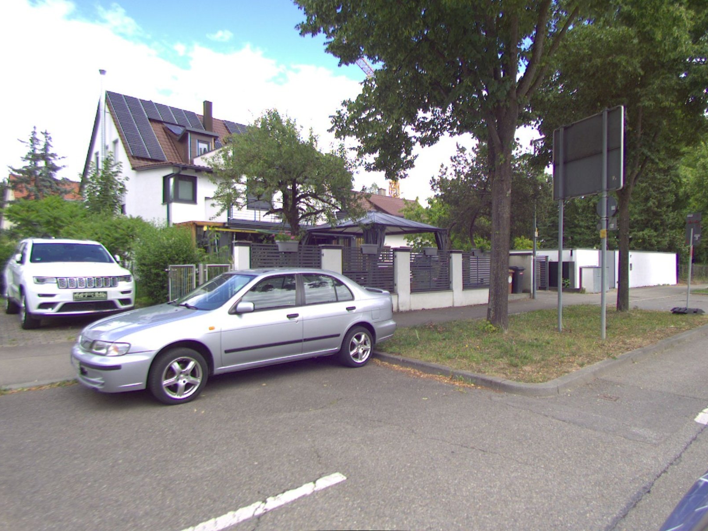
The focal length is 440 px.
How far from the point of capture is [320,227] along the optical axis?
14456 mm

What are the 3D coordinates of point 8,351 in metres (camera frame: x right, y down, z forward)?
(-5.06, 1.21, 6.53)

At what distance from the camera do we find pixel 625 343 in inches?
292

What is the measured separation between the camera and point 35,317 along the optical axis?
8.35m

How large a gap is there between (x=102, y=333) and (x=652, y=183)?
3703cm

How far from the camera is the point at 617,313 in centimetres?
1159

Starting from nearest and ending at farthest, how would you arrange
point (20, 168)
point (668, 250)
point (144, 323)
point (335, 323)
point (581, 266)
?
1. point (144, 323)
2. point (335, 323)
3. point (581, 266)
4. point (668, 250)
5. point (20, 168)

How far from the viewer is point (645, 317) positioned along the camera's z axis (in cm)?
1121

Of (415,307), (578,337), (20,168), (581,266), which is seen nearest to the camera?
(578,337)

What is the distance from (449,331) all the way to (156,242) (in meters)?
7.08

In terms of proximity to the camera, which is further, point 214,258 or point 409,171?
point 409,171

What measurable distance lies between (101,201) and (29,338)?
934 cm

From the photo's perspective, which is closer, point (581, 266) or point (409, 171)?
point (409, 171)

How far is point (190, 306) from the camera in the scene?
16.7 ft

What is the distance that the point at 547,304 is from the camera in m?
14.4

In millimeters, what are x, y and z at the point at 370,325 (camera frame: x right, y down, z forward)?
(251, 881, 6703)

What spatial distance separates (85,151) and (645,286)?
35.1m

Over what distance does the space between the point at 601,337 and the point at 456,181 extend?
29.9 feet

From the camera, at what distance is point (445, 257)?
45.3 ft

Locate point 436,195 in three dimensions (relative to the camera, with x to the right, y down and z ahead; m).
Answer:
(3.18, -2.58, 16.63)

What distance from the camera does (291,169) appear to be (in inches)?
418

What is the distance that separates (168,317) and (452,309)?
9293 mm

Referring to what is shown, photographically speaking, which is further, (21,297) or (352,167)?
(352,167)
